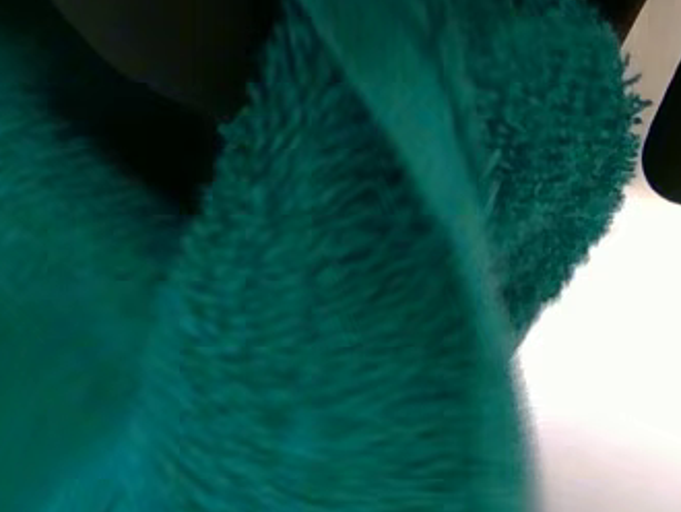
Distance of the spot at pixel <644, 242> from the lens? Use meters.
0.404 meters
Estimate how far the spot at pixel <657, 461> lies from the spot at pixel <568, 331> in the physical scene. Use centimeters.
8.4 centimeters
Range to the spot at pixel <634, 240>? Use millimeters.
408 millimeters
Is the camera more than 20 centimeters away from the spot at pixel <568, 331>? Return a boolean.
true
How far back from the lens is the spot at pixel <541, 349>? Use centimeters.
32.4 centimeters
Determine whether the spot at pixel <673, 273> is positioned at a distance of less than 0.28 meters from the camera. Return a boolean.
false
